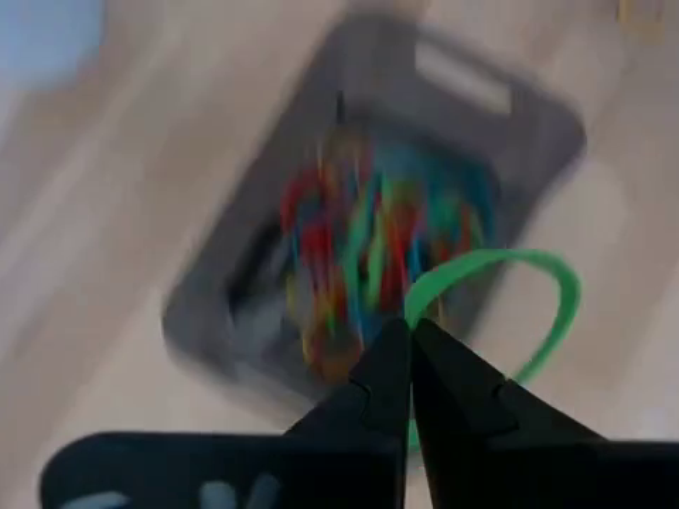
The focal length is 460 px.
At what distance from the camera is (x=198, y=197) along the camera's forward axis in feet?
0.96

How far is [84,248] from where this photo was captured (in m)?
0.29

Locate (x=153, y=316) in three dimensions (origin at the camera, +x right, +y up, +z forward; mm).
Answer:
(-114, -38, 282)

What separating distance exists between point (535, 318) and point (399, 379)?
0.24 metres

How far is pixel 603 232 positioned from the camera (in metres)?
0.29

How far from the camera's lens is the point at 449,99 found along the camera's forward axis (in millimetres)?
258

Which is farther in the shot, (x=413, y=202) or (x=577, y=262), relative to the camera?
(x=577, y=262)

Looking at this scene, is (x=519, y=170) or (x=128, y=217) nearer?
(x=519, y=170)

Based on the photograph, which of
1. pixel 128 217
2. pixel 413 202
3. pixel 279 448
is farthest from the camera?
pixel 128 217

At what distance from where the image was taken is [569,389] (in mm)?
280

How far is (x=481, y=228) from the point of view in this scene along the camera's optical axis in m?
0.27

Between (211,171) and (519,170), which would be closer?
(519,170)

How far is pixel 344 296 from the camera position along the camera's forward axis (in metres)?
0.27

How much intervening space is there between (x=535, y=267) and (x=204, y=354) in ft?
0.70

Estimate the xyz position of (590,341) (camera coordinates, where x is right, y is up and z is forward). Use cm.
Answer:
(15.9, -5.5, 28.4)

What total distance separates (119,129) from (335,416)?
29.4cm

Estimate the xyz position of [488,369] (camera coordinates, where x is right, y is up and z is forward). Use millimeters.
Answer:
(25, -20, 77)

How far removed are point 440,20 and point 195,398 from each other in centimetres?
29.4

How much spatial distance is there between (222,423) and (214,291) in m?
0.08

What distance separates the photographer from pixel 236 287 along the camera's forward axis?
284 mm

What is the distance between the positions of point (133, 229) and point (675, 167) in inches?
14.09

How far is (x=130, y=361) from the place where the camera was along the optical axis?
0.28 m

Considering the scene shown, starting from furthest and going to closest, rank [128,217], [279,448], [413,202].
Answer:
[128,217]
[413,202]
[279,448]
